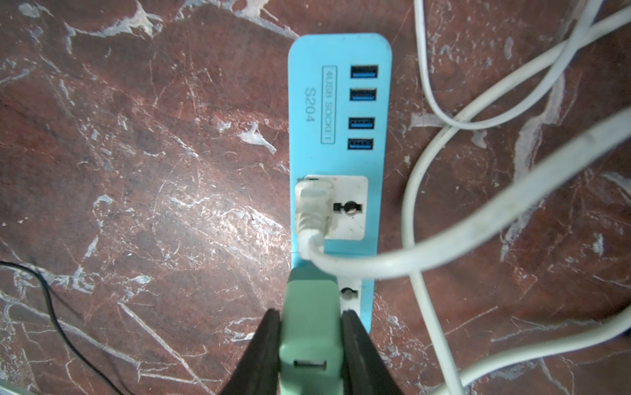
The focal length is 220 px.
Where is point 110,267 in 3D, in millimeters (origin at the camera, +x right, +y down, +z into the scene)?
(-159, 54, 176)

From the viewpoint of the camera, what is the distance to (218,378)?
0.20 metres

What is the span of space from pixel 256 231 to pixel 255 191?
0.03 m

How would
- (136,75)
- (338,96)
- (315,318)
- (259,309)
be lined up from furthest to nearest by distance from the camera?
(259,309)
(136,75)
(338,96)
(315,318)

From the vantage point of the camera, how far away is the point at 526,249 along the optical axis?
0.491 feet

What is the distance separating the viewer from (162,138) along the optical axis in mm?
150

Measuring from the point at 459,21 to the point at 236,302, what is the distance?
8.94 inches

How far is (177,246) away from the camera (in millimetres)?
168

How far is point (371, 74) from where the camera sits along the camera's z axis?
0.346 ft

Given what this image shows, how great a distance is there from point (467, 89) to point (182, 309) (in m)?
0.25

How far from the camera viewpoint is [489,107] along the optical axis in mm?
131

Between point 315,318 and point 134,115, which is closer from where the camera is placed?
point 315,318

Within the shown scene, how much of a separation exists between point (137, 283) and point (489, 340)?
0.28m

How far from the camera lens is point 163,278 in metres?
0.17

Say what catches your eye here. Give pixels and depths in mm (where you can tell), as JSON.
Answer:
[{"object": "power strip", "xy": [307, 143], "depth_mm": 114}, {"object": "white plug", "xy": [312, 205], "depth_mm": 113}, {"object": "green adapter", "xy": [309, 297]}]

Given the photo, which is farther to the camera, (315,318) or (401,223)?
(401,223)

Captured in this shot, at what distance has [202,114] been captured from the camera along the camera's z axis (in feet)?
0.47

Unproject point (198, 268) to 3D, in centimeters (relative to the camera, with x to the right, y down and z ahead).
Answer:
(-8.6, 5.3, 17.1)
